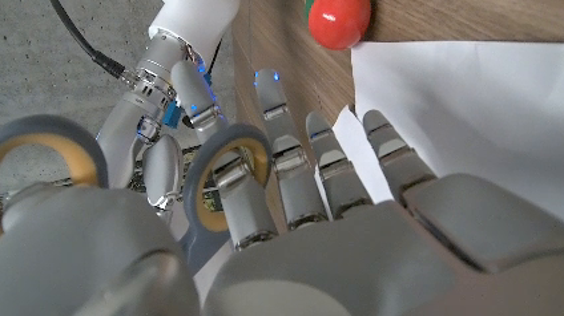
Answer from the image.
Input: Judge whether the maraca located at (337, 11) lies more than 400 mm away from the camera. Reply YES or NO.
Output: NO
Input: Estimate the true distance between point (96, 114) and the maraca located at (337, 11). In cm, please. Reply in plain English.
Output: The segment joining point (96, 114) and the maraca located at (337, 11) has a length of 89.9 cm.
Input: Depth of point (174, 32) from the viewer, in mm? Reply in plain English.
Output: The camera sees point (174, 32) at a depth of 343 mm.
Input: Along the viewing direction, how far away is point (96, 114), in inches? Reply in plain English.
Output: The estimated depth of point (96, 114) from the camera is 34.9 in.
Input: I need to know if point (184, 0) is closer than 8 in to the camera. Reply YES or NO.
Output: NO
